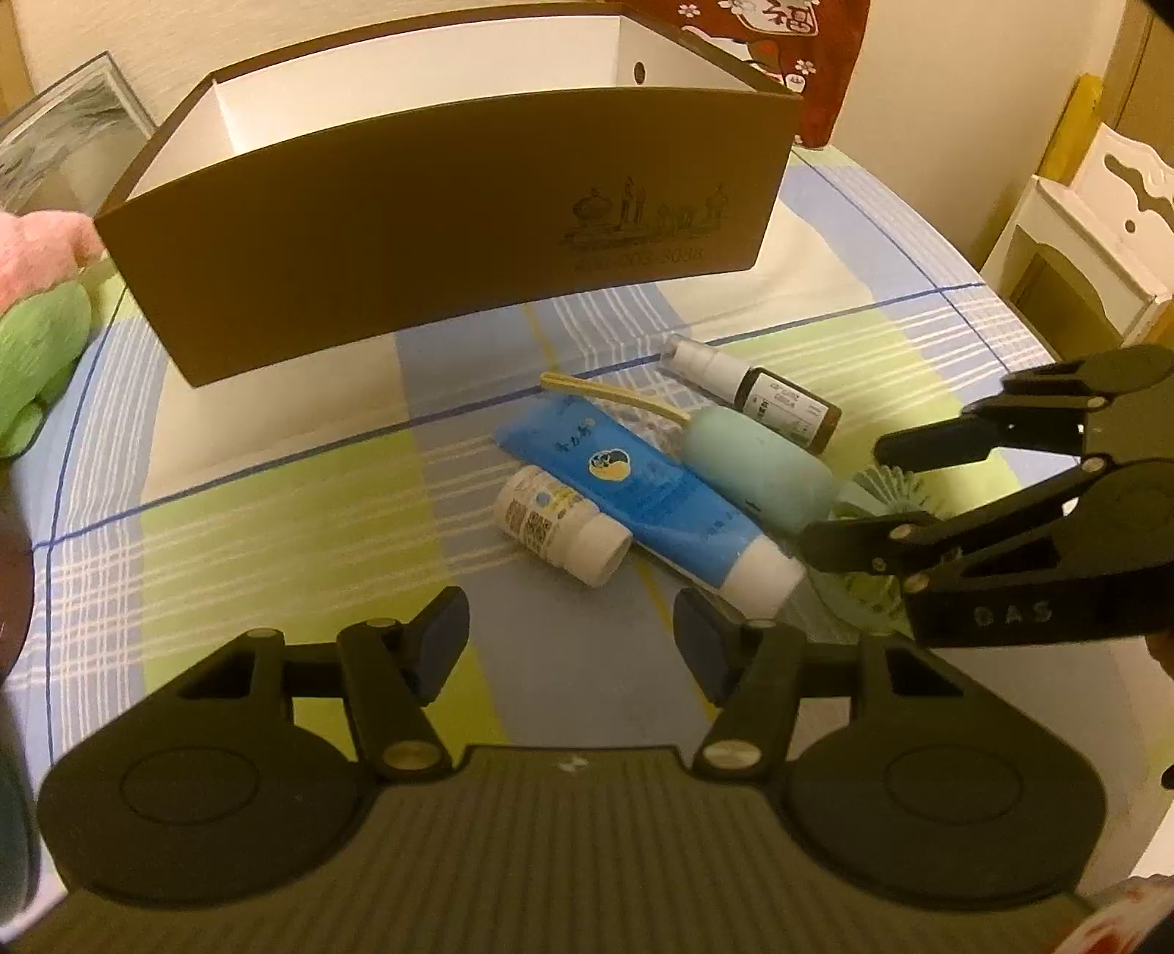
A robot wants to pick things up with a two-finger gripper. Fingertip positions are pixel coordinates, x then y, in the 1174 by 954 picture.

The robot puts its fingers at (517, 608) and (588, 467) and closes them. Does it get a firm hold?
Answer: Yes

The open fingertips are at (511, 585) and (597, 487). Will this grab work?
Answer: Yes

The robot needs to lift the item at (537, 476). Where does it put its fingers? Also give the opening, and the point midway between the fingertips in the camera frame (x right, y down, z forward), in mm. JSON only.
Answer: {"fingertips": [[522, 585], [595, 493]], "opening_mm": 48, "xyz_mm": [-5, 26, 208]}

